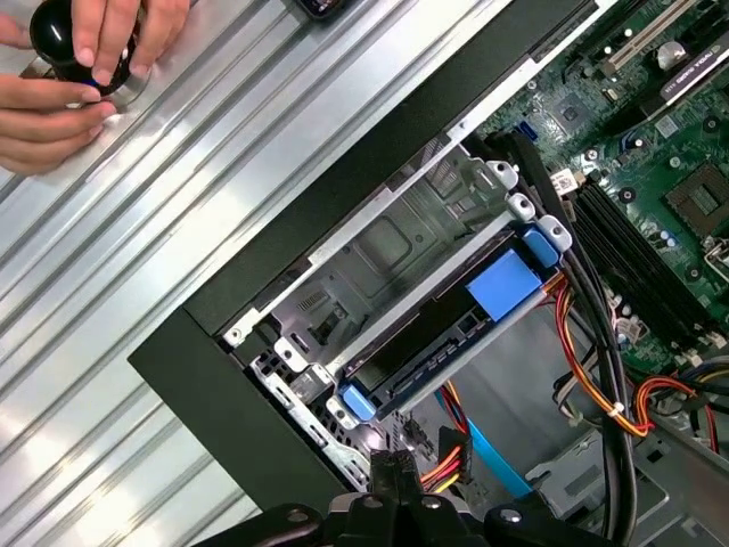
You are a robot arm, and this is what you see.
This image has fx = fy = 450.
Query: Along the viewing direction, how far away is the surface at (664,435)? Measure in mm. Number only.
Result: 292
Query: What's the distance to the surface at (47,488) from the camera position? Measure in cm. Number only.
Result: 39.2
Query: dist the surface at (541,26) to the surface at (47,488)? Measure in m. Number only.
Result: 0.499
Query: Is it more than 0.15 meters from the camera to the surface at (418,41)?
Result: yes
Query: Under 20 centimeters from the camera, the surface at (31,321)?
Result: no
